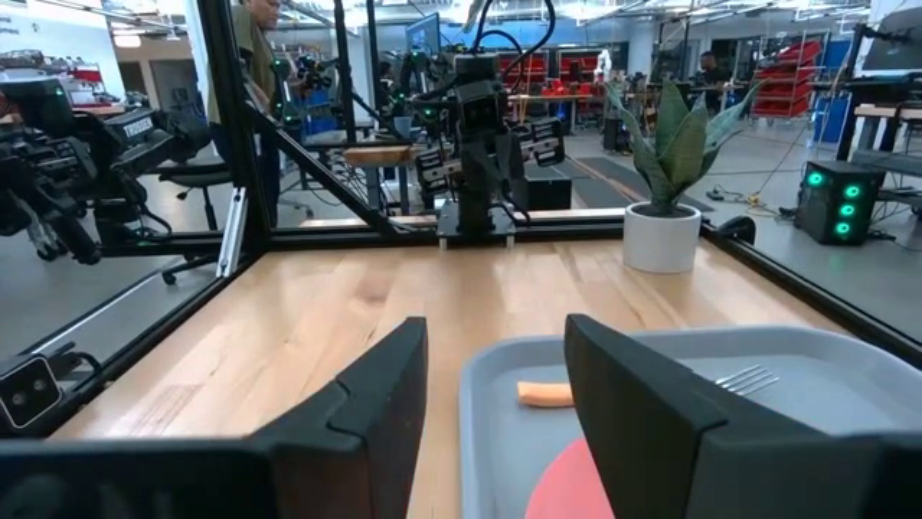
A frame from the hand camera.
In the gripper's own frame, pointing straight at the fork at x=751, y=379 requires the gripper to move down.
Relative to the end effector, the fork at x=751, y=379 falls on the right.
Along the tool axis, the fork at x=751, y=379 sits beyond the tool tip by 255 mm.
